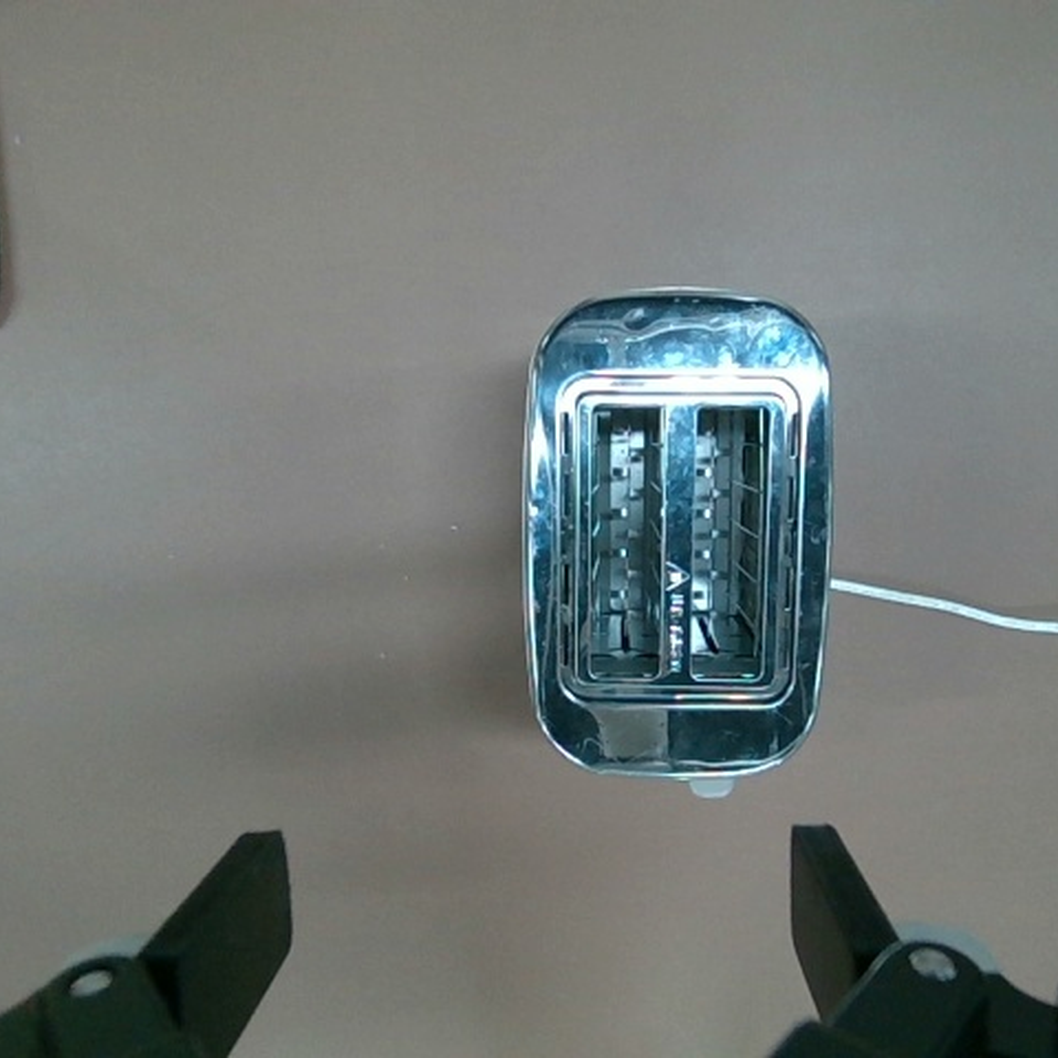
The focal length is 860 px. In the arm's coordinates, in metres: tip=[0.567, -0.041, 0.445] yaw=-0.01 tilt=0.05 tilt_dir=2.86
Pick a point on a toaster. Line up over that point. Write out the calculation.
Toaster: pixel (682, 563)
Going straight down, the gripper lands at: (596, 593)
Gap right in the image ≈ 0.044 m
Gap up in the image ≈ 0.017 m
Image right, in the arm's axes = (cos(yaw), sin(yaw)) = (cos(-0.01), sin(-0.01)) = (1.000, -0.010)
Image up, in the arm's axes = (-sin(yaw), cos(yaw)) = (0.010, 1.000)
Move = gap right · image right + gap up · image up = 0.044 · (1.000, -0.010) + 0.017 · (0.010, 1.000) = (0.044, 0.017) m
Goal = tip + move = (0.567, -0.041) + (0.044, 0.017) = (0.611, -0.024) m
Length of the move = √(0.044² + 0.017²) = 0.047 m
Lined up before the move (within 0.02 m)? 0.047 ≥ 0.02, so no
